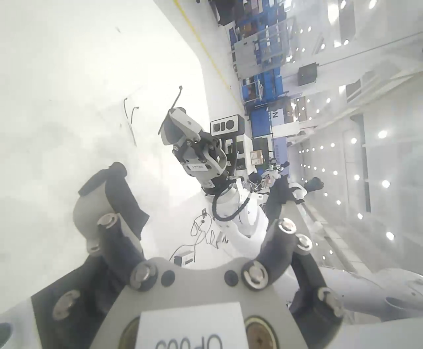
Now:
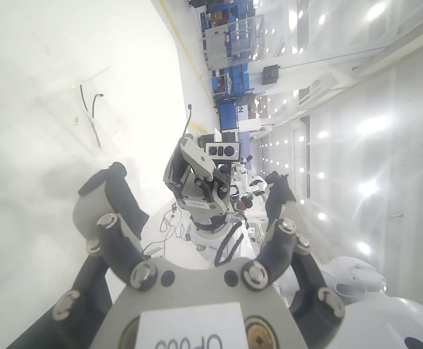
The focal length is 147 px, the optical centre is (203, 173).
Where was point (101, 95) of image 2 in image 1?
[138, 107]
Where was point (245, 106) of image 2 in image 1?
[280, 110]
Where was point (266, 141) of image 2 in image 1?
[307, 146]
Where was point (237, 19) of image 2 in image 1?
[267, 26]
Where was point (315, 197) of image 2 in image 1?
[378, 211]
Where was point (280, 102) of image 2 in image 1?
[322, 101]
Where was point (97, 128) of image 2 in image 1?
[134, 132]
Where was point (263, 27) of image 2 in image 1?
[297, 28]
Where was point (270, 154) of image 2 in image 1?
[313, 160]
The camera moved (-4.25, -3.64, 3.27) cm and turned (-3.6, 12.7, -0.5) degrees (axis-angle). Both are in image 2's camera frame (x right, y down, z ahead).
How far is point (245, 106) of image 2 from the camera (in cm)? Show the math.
Match in image 1: (280, 110)
Lens distortion: small
Corrected for the turn = (280, 110) rotated by (3.6, -12.7, 0.5) degrees = (244, 105)
Parallax in x = 244 − 245 = -1 px, too small to triangulate
Estimated depth ≈ 546.2 cm
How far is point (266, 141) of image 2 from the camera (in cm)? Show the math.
Match in image 1: (307, 146)
Lens distortion: small
Corrected for the turn = (307, 146) rotated by (3.6, -12.7, 0.5) degrees = (265, 141)
Parallax in x = 265 − 266 = -1 px, too small to triangulate
Estimated depth ≈ 656.0 cm
